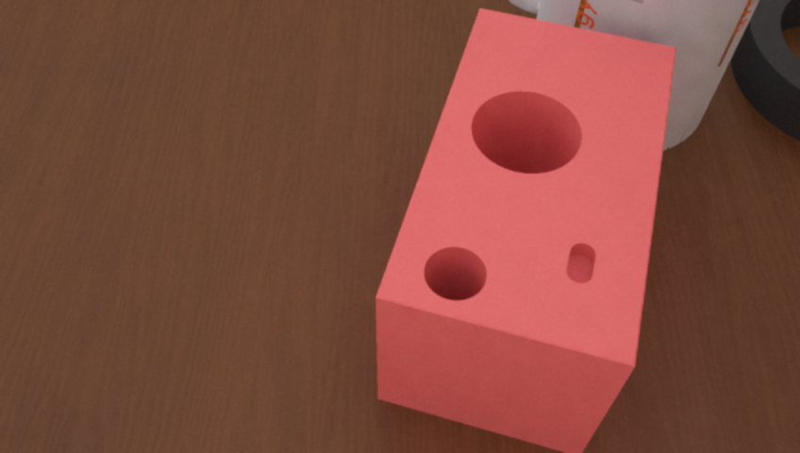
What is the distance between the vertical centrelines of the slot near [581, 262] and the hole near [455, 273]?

3.6 cm

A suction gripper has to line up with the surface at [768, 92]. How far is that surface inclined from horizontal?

90°

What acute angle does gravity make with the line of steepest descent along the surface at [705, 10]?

0°

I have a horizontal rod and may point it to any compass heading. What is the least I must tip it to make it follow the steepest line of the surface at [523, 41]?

0°

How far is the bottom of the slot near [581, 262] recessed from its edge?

0.6 cm

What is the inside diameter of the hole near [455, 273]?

1.8 cm

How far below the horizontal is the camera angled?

55°

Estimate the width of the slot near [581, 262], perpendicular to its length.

0.7 cm

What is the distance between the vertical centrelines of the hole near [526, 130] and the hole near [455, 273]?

6.0 cm

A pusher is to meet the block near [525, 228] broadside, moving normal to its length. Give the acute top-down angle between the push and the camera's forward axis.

74°

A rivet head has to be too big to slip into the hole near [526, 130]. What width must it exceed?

3.6 cm

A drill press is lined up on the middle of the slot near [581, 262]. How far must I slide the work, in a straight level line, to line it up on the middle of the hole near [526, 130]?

5.2 cm

